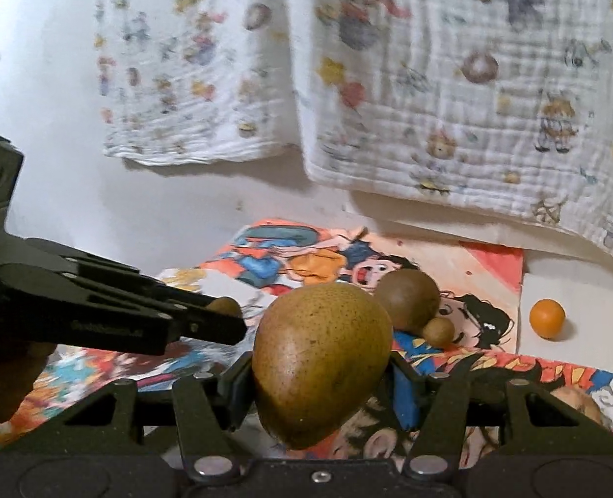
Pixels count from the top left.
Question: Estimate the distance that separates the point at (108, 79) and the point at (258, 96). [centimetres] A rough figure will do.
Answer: Around 42 cm

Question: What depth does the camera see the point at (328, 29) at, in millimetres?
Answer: Around 325 mm

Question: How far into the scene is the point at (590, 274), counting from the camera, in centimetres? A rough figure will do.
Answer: Around 33 cm

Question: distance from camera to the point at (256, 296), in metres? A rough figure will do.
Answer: Around 0.39 m

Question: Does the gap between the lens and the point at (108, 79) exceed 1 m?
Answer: No

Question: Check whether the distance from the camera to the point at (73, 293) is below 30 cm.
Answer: Yes

